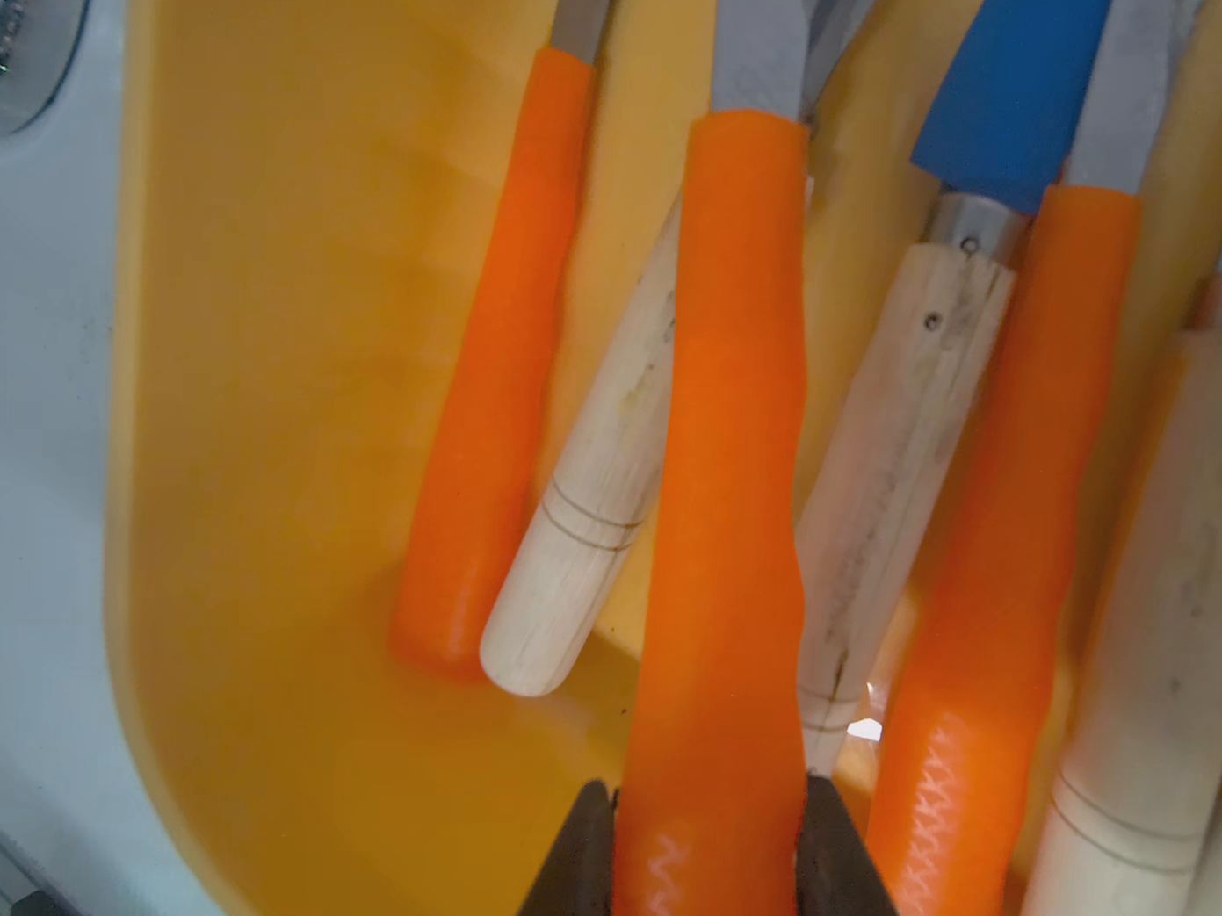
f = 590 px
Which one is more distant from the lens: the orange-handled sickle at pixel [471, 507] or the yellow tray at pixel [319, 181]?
The orange-handled sickle.
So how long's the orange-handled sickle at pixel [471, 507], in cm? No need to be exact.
15 centimetres.
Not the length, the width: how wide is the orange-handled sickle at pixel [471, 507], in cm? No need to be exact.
2 centimetres.
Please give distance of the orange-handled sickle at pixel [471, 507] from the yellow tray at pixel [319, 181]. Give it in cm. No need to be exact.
7 centimetres.
